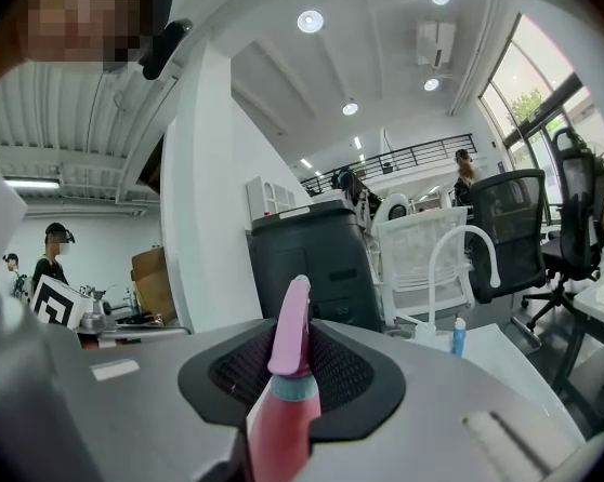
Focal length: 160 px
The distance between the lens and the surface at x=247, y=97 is 3.622 m.
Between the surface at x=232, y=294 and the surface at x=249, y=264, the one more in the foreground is the surface at x=232, y=294.
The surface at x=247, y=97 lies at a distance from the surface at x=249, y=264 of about 5.280 m.
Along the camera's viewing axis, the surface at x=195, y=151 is 0.526 m out.
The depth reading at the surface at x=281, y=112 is 4.411 m.
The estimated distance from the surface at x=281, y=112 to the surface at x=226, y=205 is 5.471 m.
